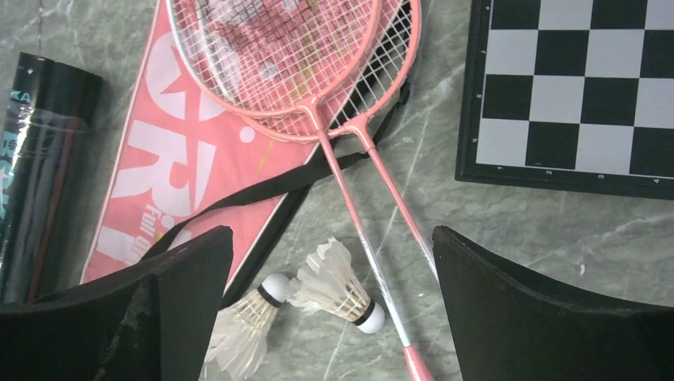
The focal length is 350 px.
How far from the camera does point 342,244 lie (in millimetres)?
286

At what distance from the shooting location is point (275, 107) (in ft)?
1.038

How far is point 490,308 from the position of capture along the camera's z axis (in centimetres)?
9.0

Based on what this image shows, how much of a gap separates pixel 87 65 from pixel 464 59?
0.404 metres

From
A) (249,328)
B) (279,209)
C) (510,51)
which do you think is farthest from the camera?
(279,209)

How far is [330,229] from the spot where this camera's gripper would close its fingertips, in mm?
172

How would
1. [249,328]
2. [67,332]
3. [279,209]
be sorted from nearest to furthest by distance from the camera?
1. [67,332]
2. [249,328]
3. [279,209]

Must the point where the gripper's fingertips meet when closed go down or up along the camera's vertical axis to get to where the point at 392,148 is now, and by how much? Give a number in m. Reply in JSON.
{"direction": "up", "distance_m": 0.055}

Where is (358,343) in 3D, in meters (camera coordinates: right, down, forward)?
(0.013, 0.140, 0.312)

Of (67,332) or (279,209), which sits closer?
(67,332)

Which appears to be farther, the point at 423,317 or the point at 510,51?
the point at 423,317

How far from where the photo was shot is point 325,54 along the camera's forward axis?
1.000 ft

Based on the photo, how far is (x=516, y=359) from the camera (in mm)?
77

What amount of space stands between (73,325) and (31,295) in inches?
16.39

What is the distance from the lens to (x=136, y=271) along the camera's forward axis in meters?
0.093

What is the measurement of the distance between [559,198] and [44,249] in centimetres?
49.8

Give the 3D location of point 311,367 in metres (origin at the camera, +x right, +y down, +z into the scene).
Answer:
(-0.030, 0.167, 0.321)

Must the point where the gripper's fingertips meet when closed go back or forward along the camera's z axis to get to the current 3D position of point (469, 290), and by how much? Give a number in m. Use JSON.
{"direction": "back", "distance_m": 0.044}

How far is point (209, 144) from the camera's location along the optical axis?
0.335 m

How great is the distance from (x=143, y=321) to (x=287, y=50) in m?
0.280

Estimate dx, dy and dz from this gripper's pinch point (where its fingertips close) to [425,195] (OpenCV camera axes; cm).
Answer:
(7.8, -1.3, 15.3)

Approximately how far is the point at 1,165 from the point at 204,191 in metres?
0.188

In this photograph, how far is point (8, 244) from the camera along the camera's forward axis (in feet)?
1.073

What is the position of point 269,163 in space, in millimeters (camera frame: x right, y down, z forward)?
(-69, -24, 322)

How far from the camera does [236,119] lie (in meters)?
0.331

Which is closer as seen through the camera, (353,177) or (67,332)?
(67,332)

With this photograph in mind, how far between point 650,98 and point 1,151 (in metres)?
0.553
